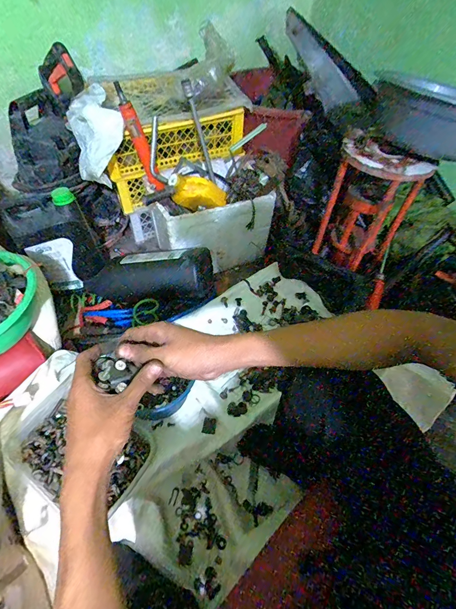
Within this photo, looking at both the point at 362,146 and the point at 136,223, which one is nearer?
the point at 362,146

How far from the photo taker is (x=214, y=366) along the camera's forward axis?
1.137 ft

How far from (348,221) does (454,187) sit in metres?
0.274

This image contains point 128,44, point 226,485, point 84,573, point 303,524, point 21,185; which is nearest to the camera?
point 84,573

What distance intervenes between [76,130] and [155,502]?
0.968 m

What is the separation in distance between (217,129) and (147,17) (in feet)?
1.235

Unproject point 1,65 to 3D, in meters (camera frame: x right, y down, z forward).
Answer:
(-0.638, -0.674, 0.887)

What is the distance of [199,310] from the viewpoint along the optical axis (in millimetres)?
806

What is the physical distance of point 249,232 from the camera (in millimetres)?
938

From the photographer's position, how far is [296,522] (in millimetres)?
500

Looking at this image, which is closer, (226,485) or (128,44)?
(226,485)

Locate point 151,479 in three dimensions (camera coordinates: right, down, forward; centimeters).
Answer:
(-14.6, 33.2, 59.8)

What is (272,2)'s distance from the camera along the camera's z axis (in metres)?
0.880

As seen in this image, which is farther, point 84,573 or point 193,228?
point 193,228

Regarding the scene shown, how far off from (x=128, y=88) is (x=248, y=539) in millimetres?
1271

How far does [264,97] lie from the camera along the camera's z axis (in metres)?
1.303

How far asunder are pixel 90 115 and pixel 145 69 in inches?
13.00

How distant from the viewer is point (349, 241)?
3.020ft

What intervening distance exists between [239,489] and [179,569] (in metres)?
0.180

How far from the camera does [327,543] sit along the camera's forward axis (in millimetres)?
479

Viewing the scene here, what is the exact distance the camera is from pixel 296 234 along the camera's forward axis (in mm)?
990

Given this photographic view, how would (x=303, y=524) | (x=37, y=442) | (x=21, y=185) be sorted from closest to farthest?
(x=303, y=524)
(x=37, y=442)
(x=21, y=185)

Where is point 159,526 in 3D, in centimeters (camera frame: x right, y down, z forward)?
(-14.0, 45.0, 63.8)
